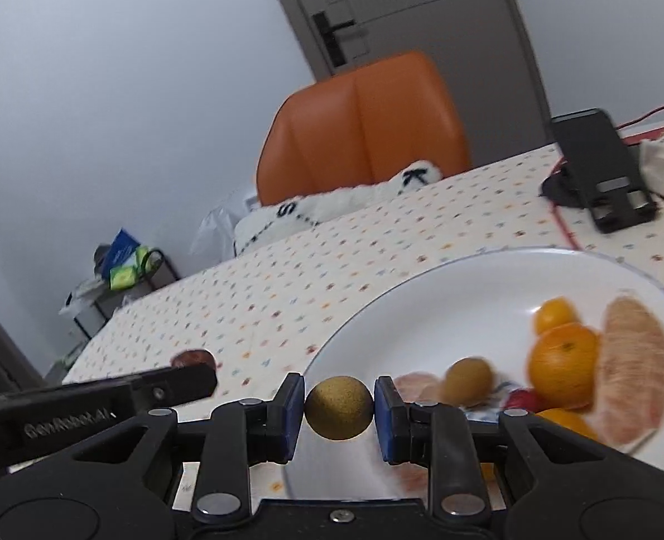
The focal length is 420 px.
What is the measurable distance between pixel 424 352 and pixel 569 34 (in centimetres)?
135.5

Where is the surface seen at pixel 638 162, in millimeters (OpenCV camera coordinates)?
(270, -98, 287)

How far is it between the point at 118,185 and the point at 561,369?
6.657 feet

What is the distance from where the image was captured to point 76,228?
6.248 feet

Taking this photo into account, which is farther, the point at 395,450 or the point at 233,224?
the point at 233,224

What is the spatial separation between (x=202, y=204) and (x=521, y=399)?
5.978 feet

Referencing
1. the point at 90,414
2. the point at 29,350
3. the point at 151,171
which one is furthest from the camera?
the point at 29,350

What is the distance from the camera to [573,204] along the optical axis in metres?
0.320

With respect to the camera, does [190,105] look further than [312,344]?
Yes

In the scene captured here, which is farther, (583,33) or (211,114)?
(211,114)

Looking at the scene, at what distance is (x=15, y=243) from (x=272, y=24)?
6.250 ft

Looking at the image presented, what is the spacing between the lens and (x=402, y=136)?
0.727 metres

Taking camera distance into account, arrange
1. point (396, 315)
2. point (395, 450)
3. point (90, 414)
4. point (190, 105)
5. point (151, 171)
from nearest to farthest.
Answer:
point (395, 450), point (90, 414), point (396, 315), point (190, 105), point (151, 171)

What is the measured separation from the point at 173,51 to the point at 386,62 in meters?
1.199

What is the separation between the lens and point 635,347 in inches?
5.61

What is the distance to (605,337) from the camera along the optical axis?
0.152 metres

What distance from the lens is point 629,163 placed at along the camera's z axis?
27.8 cm

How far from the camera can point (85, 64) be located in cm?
150.1

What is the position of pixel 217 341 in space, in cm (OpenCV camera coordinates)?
(-11.0, 6.8, 38.5)

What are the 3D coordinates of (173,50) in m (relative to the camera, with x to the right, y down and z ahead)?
(-0.666, -0.923, 1.487)

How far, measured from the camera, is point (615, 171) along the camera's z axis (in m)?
0.281

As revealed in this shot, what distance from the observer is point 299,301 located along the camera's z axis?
383 millimetres

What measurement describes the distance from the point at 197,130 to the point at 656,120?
167.4 cm
